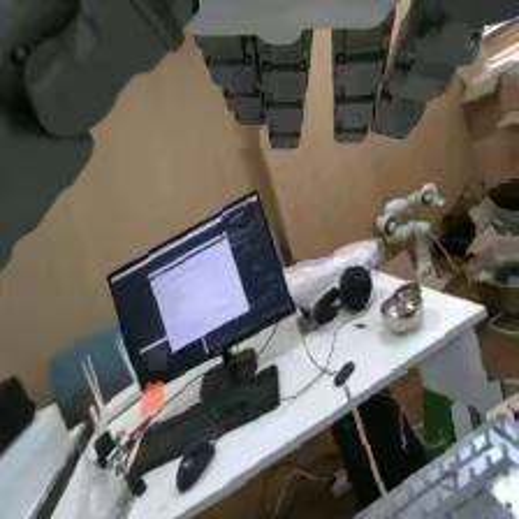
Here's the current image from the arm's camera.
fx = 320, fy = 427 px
In a smallest-to-largest lineup, would putting the shiny metal bowl at (401, 311) before the monitor be a mistake? Return JSON.
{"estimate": "no"}
Suppose the shiny metal bowl at (401, 311) gets bumped rightward in the photo. Does that move it toward the centre? Return JSON.
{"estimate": "no"}
The shiny metal bowl at (401, 311) is bigger than the monitor in real life: true or false? Return JSON.
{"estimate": "false"}
